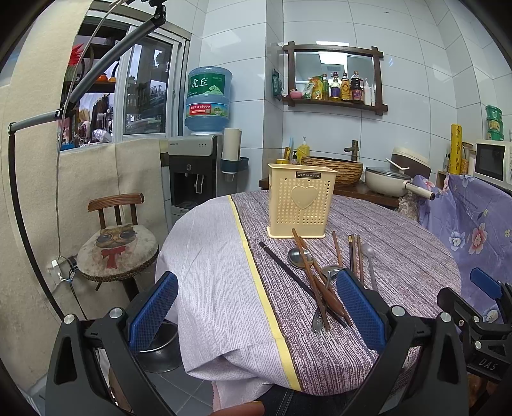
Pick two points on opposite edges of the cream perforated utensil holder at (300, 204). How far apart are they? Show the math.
True span ~ 13.4 cm
Edges: (268, 200), (330, 203)
Span in pixels = sqrt((330 - 268)**2 + (203 - 200)**2) = 62 px
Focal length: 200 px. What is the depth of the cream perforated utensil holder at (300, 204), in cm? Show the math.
Depth = focal length * true span / span in pixels = 200 * 13.4 / 62 = 43.2 cm
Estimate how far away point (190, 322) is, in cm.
21.5
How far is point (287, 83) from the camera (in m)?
1.226
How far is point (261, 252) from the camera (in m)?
0.367
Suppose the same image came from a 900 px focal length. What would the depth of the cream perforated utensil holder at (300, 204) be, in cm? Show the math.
Depth = focal length * true span / span in pixels = 900 * 13.4 / 62 = 194.5 cm
